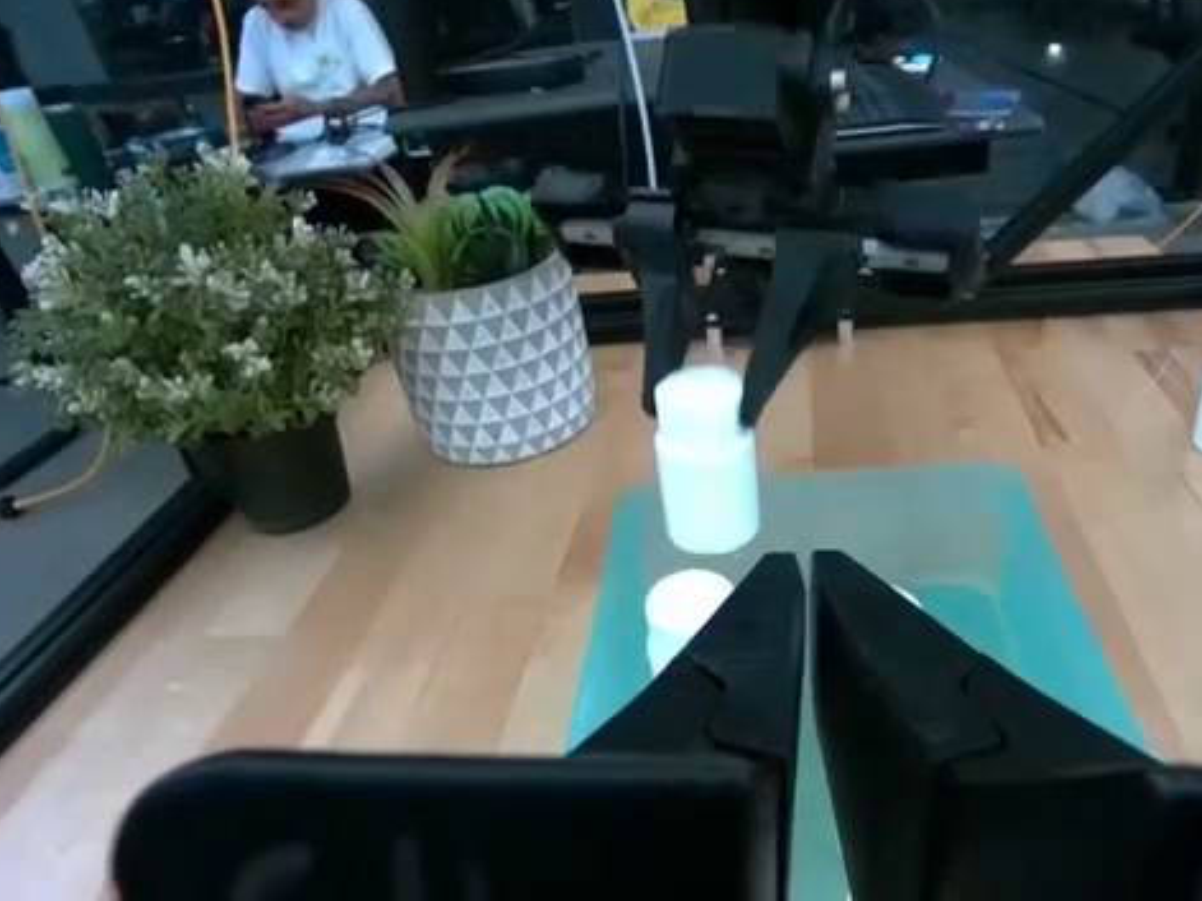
Q1. Check whether the held bottle at pixel (705, 460) measures more than 0.09 feet from side to side.
a) No b) Yes
A1. b)

Q2. what is distance of the seated person at pixel (317, 54) to the camera
a) 4.1 feet b) 8.8 feet
A2. b)

Q3. What's the span of the held bottle at pixel (705, 460) along its longest direction?
a) 0.3 feet b) 0.9 feet c) 0.5 feet d) 1.6 feet
A3. a)

